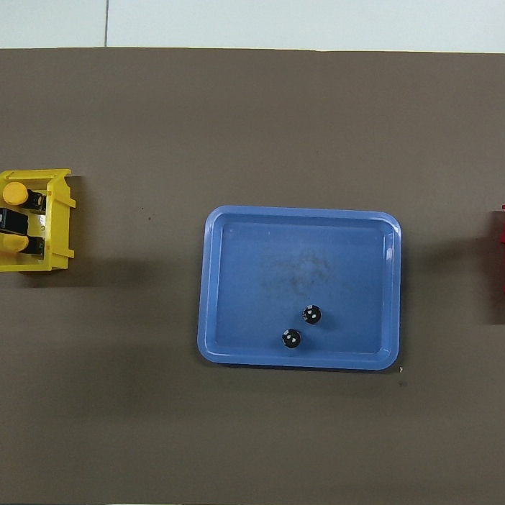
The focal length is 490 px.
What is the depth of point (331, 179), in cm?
87.7
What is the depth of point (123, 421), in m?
0.823
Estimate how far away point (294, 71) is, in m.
0.893
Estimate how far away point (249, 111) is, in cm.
88.9
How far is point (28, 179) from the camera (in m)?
0.835
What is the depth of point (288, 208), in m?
0.844
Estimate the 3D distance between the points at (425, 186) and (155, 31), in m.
0.569
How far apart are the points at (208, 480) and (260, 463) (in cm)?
8.9
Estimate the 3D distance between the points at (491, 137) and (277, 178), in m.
0.391
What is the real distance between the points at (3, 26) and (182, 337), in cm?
67.1
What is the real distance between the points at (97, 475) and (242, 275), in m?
0.403
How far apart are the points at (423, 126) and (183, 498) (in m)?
0.758
